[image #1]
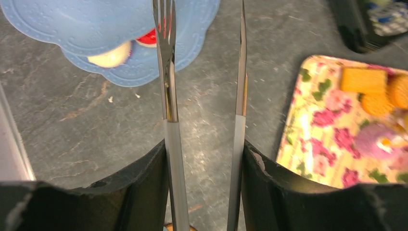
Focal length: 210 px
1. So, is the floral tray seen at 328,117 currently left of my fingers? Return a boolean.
False
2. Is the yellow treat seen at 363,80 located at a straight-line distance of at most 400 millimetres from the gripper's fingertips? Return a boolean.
True
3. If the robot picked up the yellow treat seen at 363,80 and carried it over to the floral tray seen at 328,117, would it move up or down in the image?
Down
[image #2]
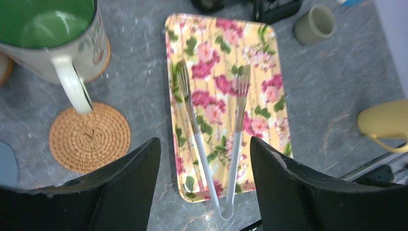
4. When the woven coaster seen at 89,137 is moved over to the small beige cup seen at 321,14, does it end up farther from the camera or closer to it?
Farther
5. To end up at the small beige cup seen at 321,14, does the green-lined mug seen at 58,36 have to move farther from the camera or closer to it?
Farther
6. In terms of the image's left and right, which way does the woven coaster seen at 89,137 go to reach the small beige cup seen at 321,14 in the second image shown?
Right
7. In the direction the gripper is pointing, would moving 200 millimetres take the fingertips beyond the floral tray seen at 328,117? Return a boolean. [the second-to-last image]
True
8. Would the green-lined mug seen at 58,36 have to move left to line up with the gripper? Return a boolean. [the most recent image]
False
